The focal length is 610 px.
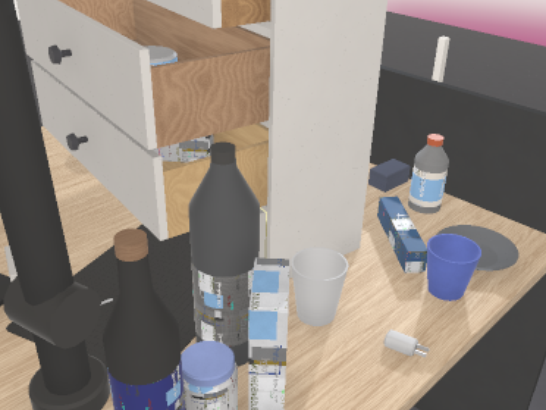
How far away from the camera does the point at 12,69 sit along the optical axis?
0.55 meters

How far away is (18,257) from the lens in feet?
2.12

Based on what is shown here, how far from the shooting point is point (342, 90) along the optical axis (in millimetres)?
904

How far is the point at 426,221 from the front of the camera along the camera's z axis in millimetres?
1183

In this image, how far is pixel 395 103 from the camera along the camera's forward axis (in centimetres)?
136.3

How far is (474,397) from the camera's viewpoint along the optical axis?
1496 millimetres

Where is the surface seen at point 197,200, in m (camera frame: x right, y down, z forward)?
(-0.090, -0.005, 0.734)

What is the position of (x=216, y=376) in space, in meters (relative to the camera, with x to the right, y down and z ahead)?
(-0.064, 0.196, 0.695)

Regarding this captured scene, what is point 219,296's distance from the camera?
77.3 centimetres

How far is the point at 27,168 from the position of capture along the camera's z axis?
594 mm

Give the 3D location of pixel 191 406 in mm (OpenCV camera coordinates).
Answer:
(-95, 236, 715)

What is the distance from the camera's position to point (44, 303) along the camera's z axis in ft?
2.20
